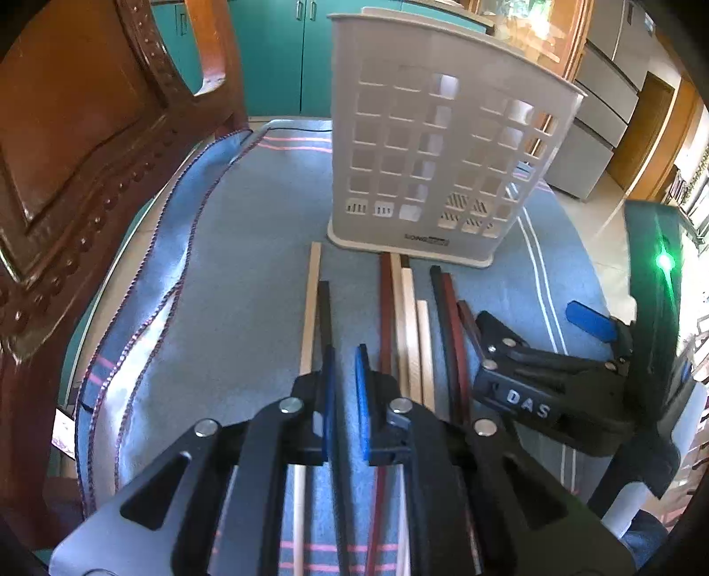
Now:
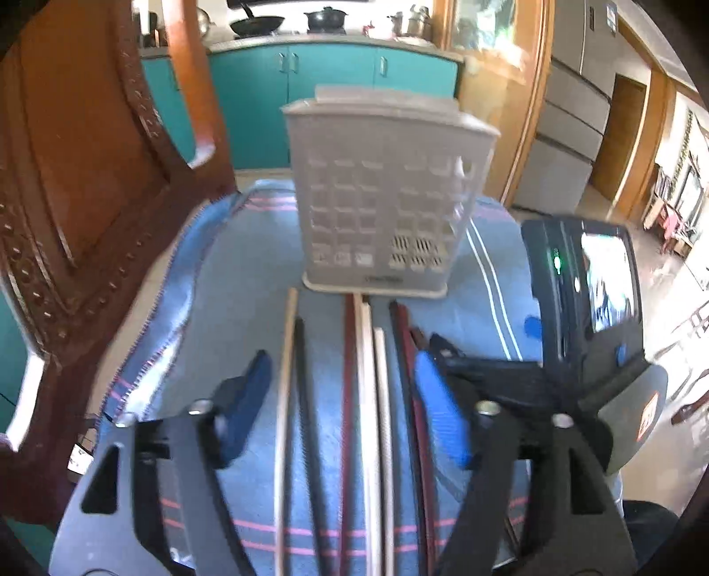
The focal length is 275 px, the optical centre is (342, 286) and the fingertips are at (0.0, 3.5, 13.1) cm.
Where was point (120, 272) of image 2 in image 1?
[95, 224]
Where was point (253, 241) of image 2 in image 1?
[266, 186]
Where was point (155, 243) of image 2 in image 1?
[143, 184]
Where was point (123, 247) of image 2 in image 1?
[101, 192]
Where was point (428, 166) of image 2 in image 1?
[506, 112]
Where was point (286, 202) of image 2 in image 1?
[307, 143]
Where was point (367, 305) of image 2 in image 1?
[408, 268]
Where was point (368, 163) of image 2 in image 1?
[435, 93]
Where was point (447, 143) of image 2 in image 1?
[533, 89]
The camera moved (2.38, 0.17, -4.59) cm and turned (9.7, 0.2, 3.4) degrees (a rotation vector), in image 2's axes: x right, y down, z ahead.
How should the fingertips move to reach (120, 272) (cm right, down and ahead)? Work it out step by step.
Match in image 1: (95, 224)
Lens distortion: too large to triangulate
Estimated depth ≈ 14.6 cm
Right of the camera ≈ -15.6 cm
Down from the camera ≈ -1.0 cm
From the fingertips = (right, down, depth) - fingertips = (-15.6, -1.0, 14.6) - (0.0, 3.5, 13.1) = (-15.6, -4.5, 1.5) cm
Between the fingers? no
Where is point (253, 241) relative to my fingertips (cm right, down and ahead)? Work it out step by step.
Match in image 1: (266, 186)
Lens distortion: too large to triangulate
Estimated depth ≈ 28.3 cm
Right of the camera ≈ -9.6 cm
Down from the camera ≈ -4.9 cm
From the fingertips = (right, down, depth) - fingertips = (-9.6, -4.9, 28.3) - (0.0, 3.5, 13.1) = (-9.6, -8.4, 15.2) cm
Between the fingers? no
